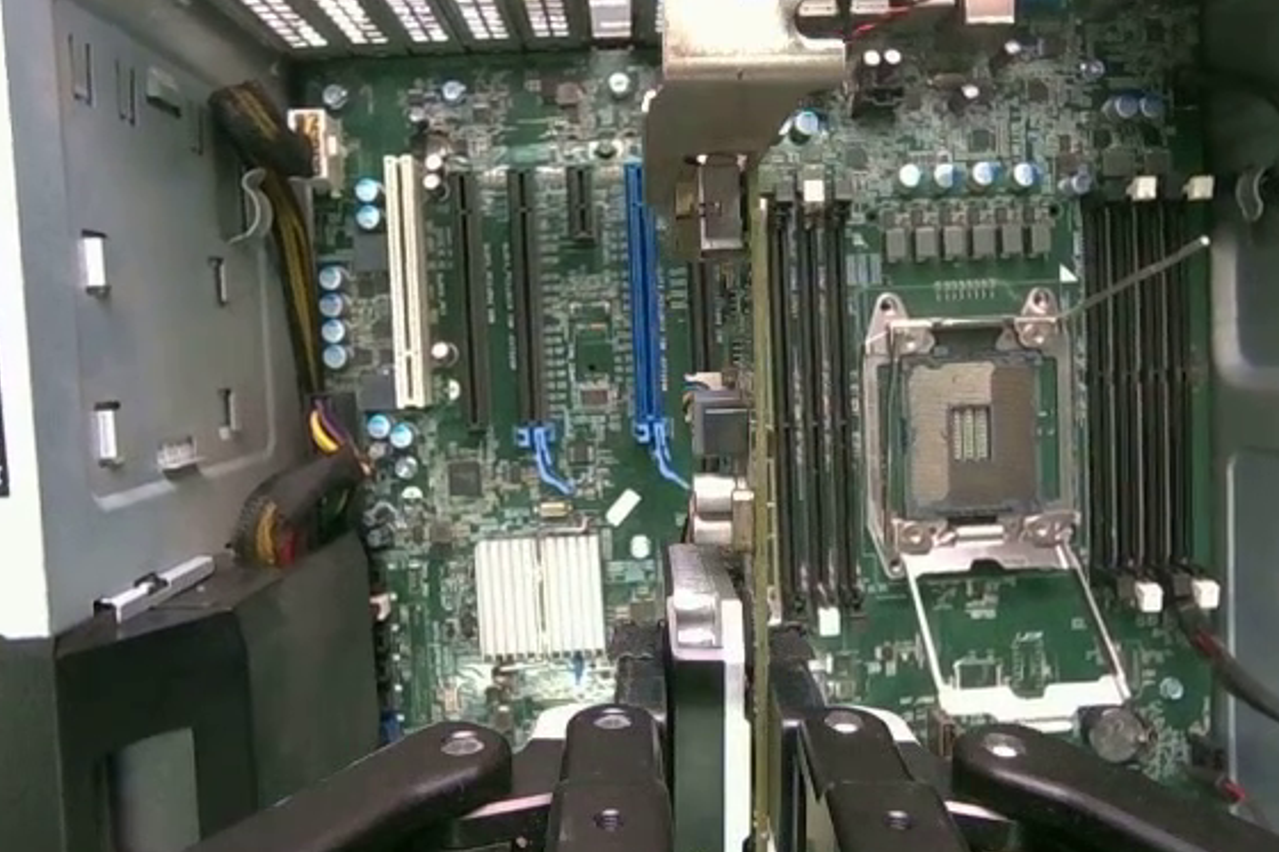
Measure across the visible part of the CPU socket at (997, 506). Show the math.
Real size ≈ 7.6 cm
Edge pixels: (868, 527), (1074, 494)
Apparent size = √((1074 - 868)² + (527 - 494)²) = 209 px
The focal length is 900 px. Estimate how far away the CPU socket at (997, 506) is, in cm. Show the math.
Depth = focal length · real size / apparent size = 900 · 7.6 / 209 = 32.7 cm
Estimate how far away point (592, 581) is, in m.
0.32
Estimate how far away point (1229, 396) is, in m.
0.32
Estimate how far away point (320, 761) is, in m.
0.25
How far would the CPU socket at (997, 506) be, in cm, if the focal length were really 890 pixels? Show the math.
Depth = focal length · real size / apparent size = 890 · 7.6 / 209 = 32.4 cm
